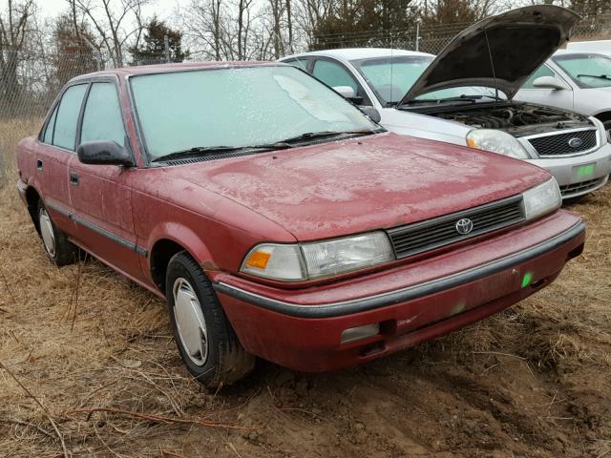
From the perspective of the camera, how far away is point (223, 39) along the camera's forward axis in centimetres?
2691

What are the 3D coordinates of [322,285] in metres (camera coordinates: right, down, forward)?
(0.06, 0.21, 2.17)

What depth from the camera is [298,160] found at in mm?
2936

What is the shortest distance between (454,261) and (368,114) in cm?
198

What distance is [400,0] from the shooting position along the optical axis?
24141 mm

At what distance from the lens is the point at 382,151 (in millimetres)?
3090

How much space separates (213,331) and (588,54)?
7005 millimetres

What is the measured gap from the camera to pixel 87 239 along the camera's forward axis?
3910mm

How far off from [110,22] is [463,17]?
18293 millimetres

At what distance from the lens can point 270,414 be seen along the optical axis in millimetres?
2559

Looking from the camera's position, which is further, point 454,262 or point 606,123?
point 606,123

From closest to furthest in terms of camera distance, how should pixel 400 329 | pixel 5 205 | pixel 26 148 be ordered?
pixel 400 329 < pixel 26 148 < pixel 5 205

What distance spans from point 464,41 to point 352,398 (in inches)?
143

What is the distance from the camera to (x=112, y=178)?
328 cm

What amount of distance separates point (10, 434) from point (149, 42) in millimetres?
32806

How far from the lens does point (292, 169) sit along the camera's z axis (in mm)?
2793

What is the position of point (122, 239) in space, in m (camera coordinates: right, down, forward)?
(-1.05, 0.06, 3.29)

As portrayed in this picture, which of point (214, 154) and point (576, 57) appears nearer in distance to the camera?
point (214, 154)

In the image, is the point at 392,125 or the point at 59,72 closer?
the point at 392,125

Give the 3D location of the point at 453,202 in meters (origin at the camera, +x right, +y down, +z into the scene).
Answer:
(0.62, -0.11, 2.40)

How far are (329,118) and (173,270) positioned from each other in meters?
1.43

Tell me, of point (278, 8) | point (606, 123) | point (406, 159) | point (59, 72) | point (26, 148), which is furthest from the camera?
point (278, 8)

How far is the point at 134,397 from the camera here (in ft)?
9.14
